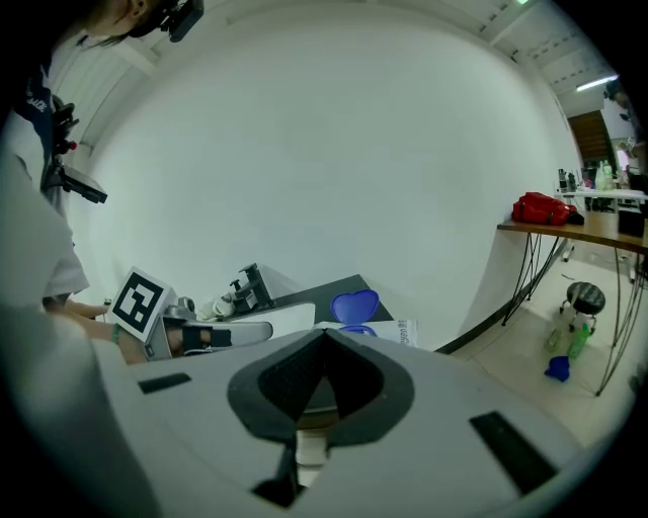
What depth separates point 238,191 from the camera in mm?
533

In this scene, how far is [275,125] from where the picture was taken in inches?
19.09

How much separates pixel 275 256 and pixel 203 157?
0.55 meters

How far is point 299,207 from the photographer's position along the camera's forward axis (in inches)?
22.16

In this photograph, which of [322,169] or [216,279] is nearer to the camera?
[322,169]

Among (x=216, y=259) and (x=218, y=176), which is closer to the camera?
(x=218, y=176)

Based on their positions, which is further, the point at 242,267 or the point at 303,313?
the point at 242,267

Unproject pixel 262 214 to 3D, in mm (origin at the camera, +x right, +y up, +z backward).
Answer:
(-241, 164, -559)

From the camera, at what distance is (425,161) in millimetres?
547

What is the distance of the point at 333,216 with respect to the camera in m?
0.58

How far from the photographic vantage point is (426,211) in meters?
0.59

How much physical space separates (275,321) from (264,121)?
0.79 meters

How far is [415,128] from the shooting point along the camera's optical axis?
0.52 m

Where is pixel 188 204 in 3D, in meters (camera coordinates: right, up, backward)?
(-0.603, 0.233, -0.526)

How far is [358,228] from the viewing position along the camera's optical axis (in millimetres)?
590

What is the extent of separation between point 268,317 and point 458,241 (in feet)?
3.07

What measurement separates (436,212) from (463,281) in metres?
0.42

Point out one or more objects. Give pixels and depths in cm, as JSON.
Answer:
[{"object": "lid", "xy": [354, 305], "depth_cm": 32.8}]
